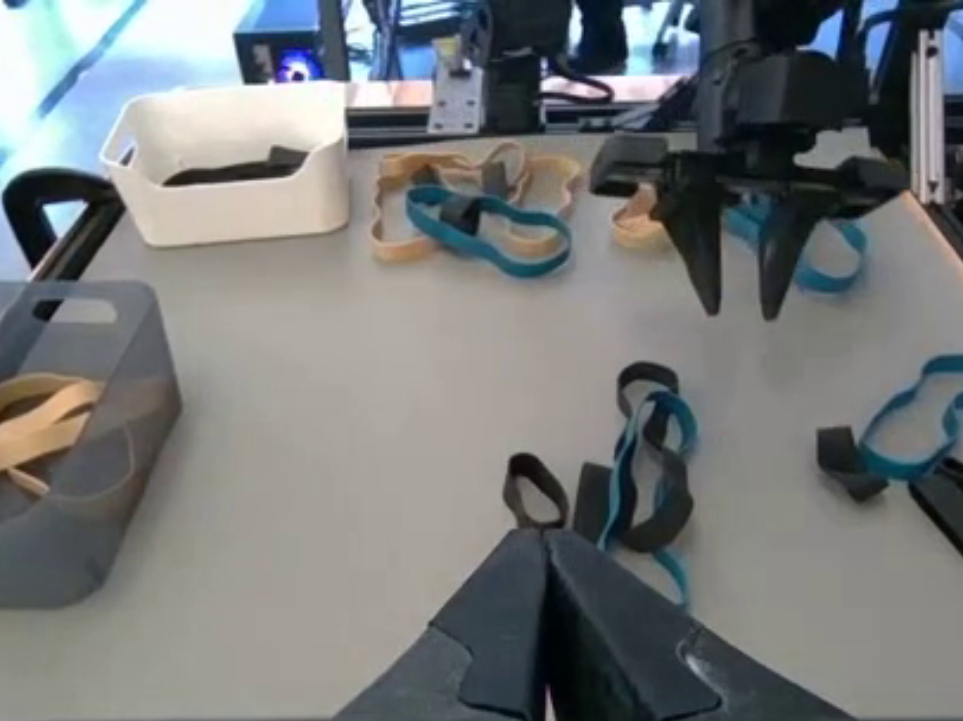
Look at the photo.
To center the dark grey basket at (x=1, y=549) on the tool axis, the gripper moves 234 mm left and 120 mm down.
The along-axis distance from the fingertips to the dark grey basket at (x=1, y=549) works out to 226 mm.
